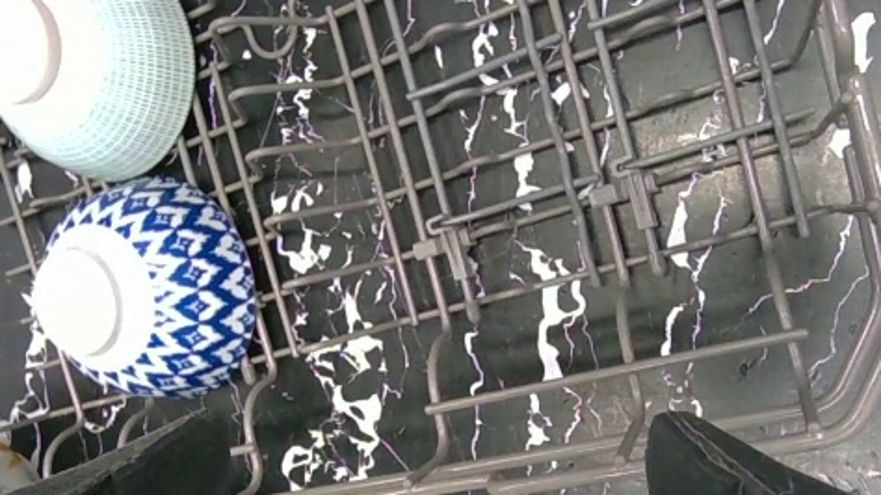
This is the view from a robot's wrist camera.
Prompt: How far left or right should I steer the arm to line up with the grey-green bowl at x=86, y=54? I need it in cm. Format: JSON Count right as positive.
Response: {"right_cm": -16.2}

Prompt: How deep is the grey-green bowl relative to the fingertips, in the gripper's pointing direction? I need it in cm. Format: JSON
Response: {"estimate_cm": 22.3}

